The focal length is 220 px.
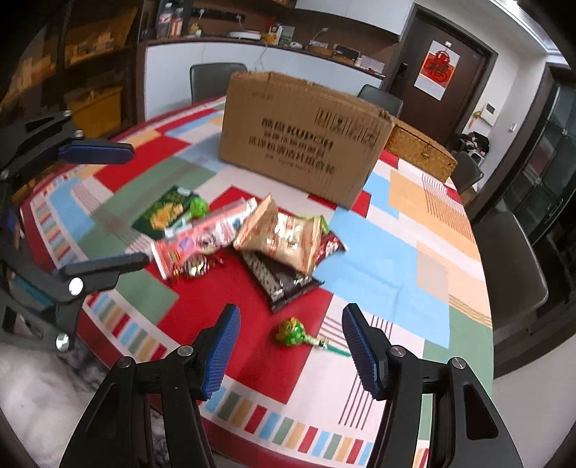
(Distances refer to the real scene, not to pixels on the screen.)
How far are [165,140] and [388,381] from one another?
49.5 centimetres

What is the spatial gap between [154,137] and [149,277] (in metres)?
0.34

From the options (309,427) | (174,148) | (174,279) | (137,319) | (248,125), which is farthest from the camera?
(174,148)

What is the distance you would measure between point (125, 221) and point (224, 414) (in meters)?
0.25

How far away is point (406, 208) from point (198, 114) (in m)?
0.55

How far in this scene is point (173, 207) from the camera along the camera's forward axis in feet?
0.80

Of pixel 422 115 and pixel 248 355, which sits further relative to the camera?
pixel 422 115

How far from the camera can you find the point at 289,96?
0.23 metres

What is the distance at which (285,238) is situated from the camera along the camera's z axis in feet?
0.69

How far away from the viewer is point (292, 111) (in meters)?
0.25

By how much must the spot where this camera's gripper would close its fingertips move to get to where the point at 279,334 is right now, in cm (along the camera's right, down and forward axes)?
(-1.1, 3.7, 5.1)

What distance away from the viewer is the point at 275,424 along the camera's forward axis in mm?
140

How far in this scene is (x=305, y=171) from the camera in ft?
1.02

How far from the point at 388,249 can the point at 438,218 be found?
23.0cm

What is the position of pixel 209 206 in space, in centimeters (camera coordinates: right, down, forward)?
(-10.7, -5.5, 27.5)

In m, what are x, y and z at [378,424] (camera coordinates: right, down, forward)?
(0.084, 0.170, 0.151)

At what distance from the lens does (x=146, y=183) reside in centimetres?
27.6

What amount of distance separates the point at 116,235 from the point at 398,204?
18.53 inches

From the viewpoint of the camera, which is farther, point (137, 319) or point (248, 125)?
point (248, 125)

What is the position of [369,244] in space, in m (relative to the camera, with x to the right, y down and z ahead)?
(0.111, -0.005, 0.300)

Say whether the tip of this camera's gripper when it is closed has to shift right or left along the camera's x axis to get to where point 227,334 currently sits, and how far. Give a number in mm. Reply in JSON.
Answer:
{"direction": "left", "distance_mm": 32}

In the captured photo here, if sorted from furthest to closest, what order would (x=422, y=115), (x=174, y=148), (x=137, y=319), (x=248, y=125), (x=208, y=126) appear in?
(x=422, y=115) → (x=208, y=126) → (x=174, y=148) → (x=248, y=125) → (x=137, y=319)

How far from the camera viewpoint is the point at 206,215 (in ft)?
0.78

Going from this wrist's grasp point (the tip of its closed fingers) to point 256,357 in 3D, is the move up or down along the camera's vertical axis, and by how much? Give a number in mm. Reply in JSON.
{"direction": "down", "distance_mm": 59}

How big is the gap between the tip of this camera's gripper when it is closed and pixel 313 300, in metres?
0.10

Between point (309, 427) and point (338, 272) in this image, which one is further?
point (338, 272)

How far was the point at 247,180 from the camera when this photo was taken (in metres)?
0.33
